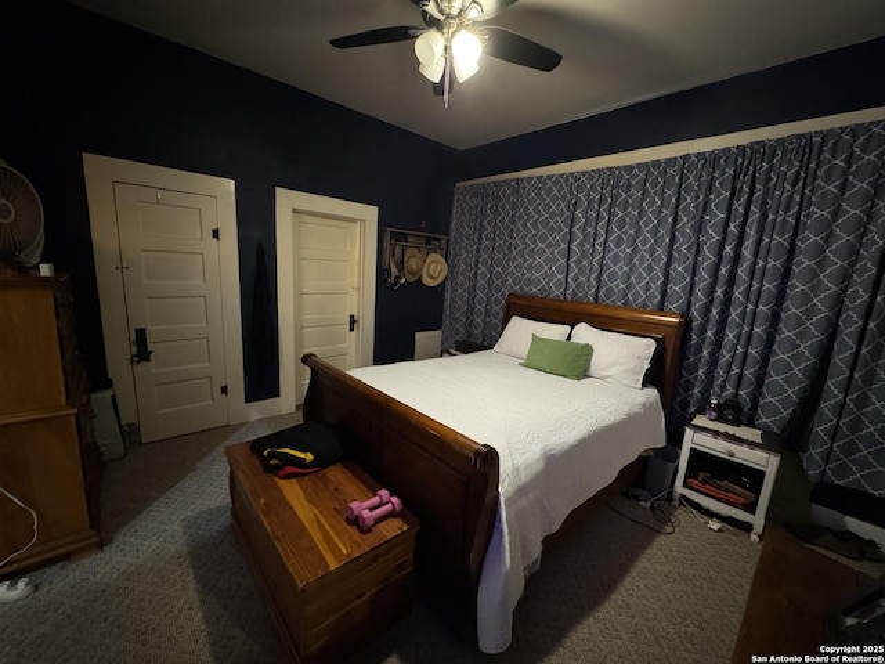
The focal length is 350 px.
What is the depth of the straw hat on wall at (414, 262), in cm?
377.1
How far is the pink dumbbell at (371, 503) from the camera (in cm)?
133.1
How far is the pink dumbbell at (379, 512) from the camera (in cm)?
130.8
